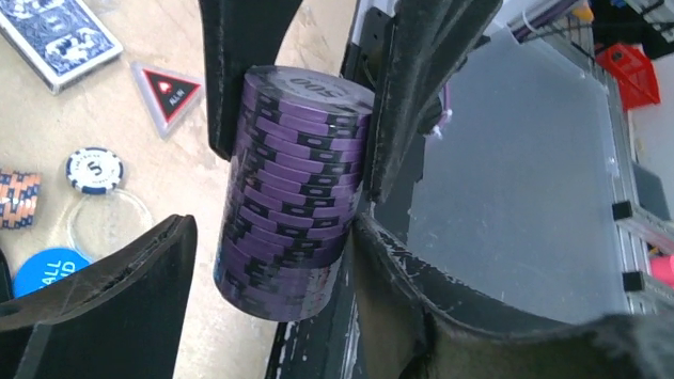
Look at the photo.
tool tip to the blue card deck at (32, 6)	0.318 m
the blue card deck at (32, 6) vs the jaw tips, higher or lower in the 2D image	higher
